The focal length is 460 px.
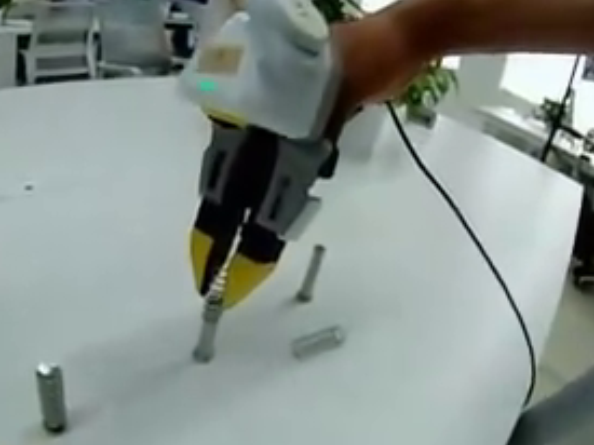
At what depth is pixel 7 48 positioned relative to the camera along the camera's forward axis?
2317 mm

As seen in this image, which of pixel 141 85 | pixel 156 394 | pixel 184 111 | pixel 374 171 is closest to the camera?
pixel 156 394

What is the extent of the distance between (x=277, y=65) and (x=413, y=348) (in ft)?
1.021

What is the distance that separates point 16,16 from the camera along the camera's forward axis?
283.0cm

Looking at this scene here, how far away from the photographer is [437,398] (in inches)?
14.36

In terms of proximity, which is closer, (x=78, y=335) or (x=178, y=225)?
(x=78, y=335)

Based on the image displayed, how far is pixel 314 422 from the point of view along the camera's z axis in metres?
0.310

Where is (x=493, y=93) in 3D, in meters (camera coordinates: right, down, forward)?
(2.458, -1.580, 5.110)

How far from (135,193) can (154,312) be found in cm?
23.8

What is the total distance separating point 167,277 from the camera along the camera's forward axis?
42.1cm

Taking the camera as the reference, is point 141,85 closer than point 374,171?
No

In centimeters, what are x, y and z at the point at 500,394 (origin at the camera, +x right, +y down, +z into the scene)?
(20.3, 15.7, 38.9)

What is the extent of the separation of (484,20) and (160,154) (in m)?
0.563

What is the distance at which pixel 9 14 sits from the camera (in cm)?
279.1

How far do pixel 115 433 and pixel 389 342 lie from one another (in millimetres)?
263

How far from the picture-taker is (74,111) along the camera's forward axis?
2.773 feet

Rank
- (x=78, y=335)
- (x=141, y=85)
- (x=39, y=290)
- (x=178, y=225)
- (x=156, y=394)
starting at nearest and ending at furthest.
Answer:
(x=156, y=394) < (x=78, y=335) < (x=39, y=290) < (x=178, y=225) < (x=141, y=85)

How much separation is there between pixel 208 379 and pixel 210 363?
0.016m

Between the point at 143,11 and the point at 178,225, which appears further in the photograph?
the point at 143,11

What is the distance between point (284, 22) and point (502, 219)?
797 millimetres

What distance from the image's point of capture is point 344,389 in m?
0.348

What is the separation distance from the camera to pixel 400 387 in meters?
0.367

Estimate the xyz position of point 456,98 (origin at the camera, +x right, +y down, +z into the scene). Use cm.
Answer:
(204.8, -155.9, 537.5)
